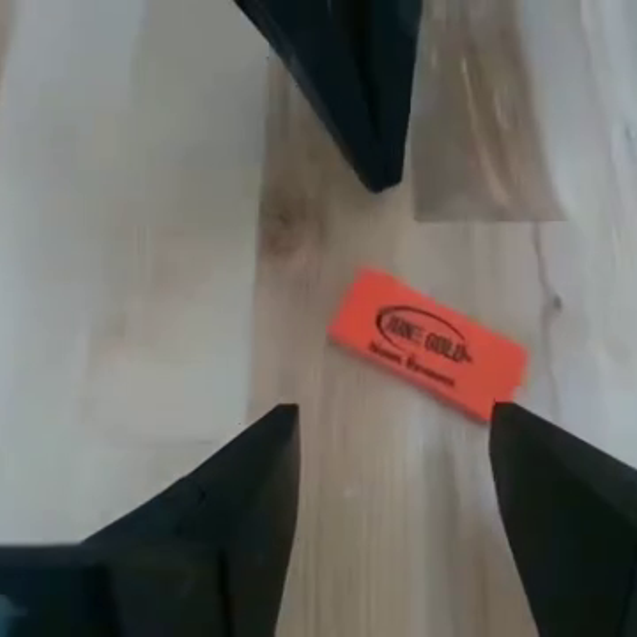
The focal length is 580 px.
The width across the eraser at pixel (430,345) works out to 2.1 cm.
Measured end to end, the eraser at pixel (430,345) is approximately 4.8 cm.
